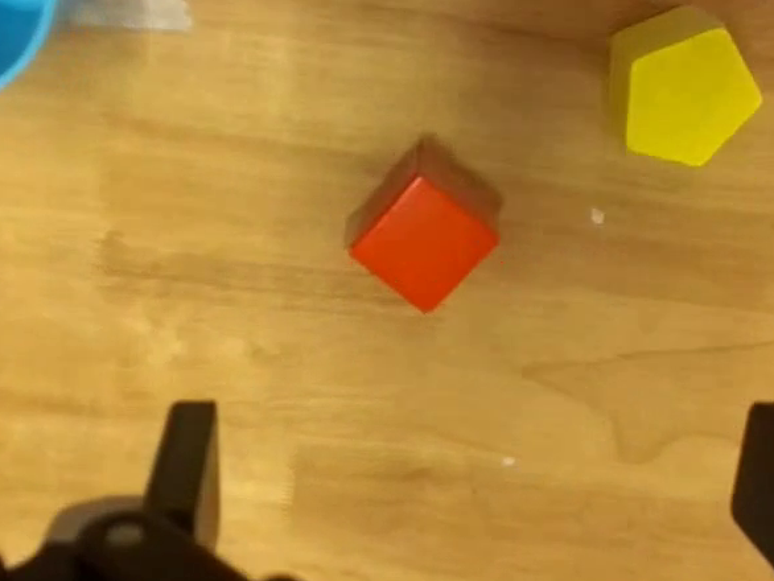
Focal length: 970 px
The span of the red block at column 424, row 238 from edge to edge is 4.2 centimetres.
